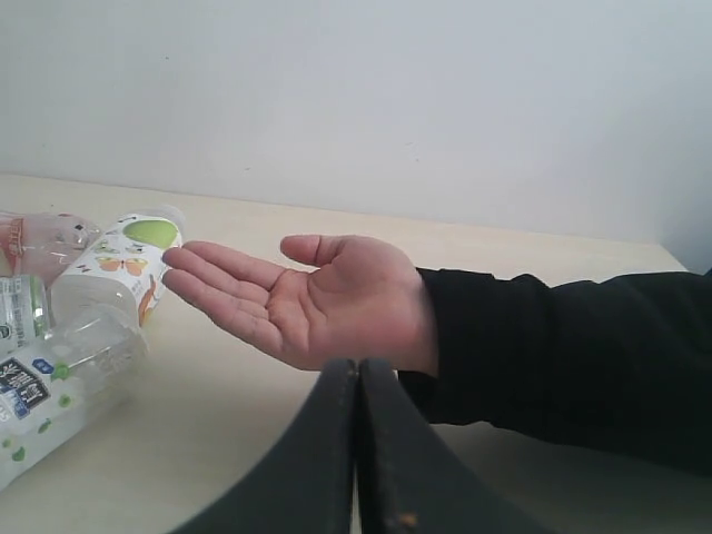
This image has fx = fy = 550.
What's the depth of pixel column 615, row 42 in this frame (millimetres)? 601 mm.
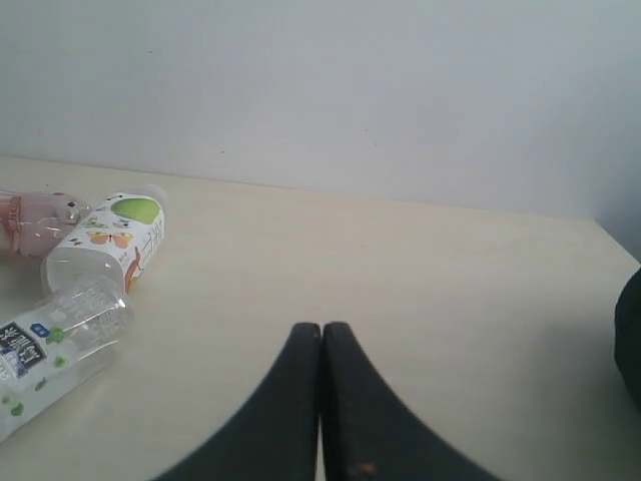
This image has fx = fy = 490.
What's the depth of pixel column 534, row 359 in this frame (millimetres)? 445 mm.
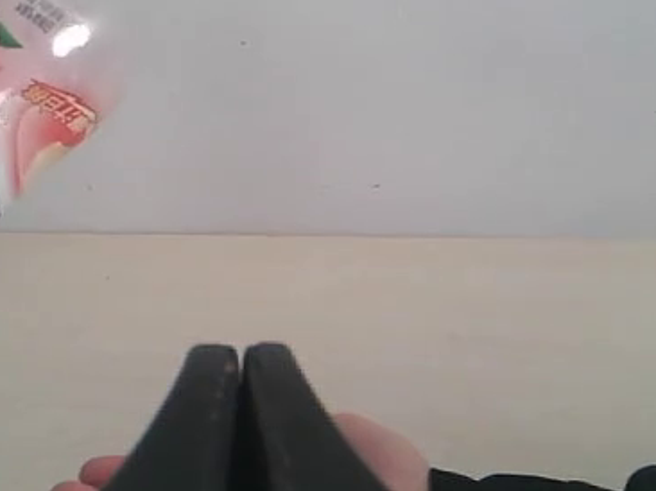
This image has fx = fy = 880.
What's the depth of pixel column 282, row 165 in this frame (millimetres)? 703 mm.
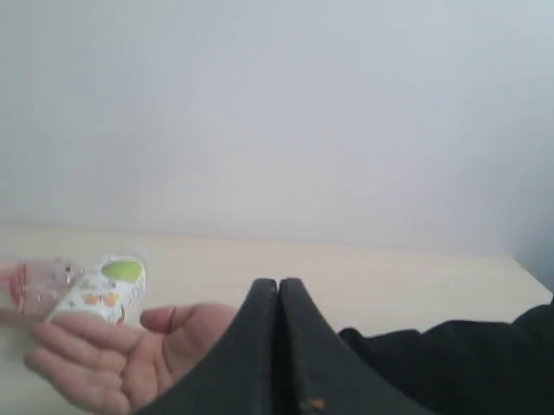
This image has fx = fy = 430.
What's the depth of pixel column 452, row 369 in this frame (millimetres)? 258 mm.
